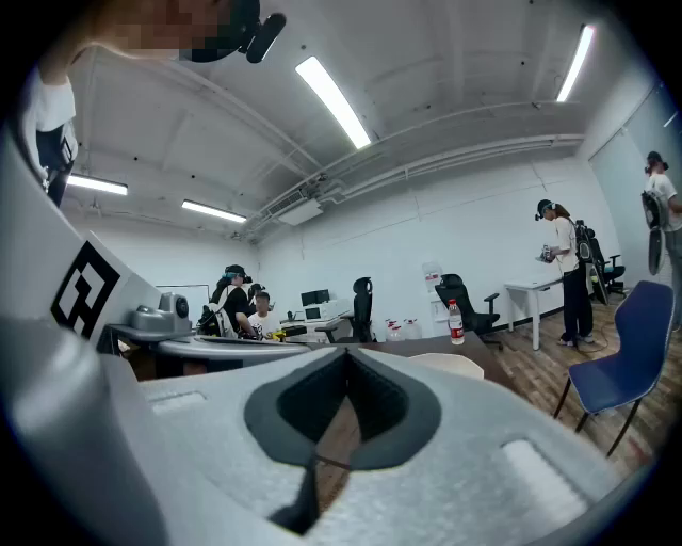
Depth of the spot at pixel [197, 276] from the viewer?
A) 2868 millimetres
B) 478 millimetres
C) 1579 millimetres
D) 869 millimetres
A

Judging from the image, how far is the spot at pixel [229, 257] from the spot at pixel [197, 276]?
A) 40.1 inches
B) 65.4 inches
A

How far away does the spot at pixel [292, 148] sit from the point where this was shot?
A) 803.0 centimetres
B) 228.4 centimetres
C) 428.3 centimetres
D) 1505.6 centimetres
B

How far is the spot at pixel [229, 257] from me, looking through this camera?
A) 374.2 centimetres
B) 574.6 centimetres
A

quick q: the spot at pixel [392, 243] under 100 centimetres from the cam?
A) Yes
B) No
B

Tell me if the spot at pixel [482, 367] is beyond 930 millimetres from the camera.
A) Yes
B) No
B

